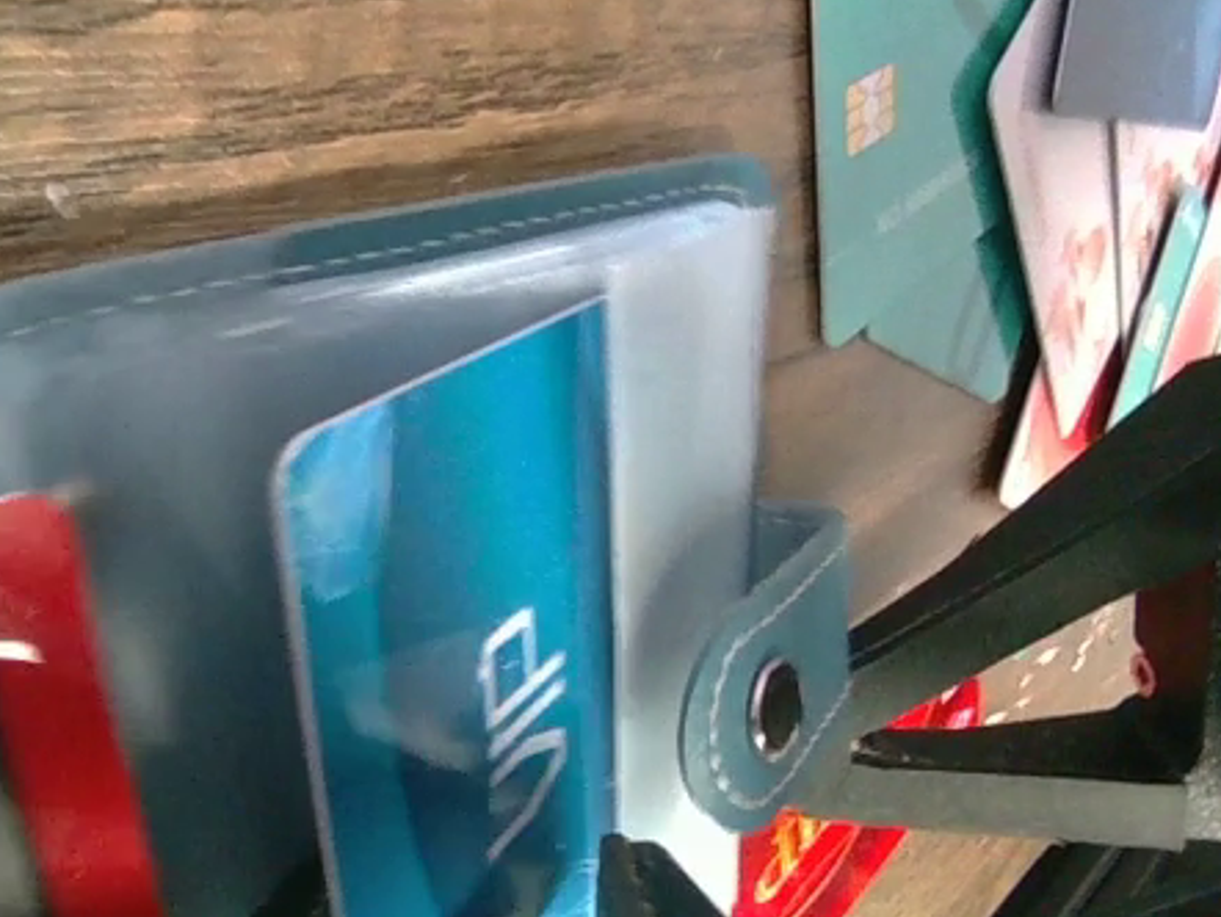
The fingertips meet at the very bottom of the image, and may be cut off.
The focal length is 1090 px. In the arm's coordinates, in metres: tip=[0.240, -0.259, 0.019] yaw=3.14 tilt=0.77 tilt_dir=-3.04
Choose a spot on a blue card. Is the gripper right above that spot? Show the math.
Blue card: at (440, 512)
Where the gripper would land: (485, 909)
Error right in the image ≈ -0.005 m
Error up in the image ≈ 0.039 m
Image right, in the arm's axes = (cos(yaw), sin(yaw)) = (cos(3.14), sin(3.14)) = (-1.000, 0.002)
Image up, in the arm's axes = (-sin(yaw), cos(yaw)) = (-0.002, -1.000)
Move = error right × image right + error up × image up = -0.005 × (-1.000, 0.002) + 0.039 × (-0.002, -1.000) = (0.005, -0.039) m
New position = tip + move = (0.240, -0.259) + (0.005, -0.039) = (0.245, -0.298) m
Distance to move = √(0.005² + (-0.039)²) = 0.039 m
Lined up (within 0.02 m)? 0.039 ≥ 0.02, so no
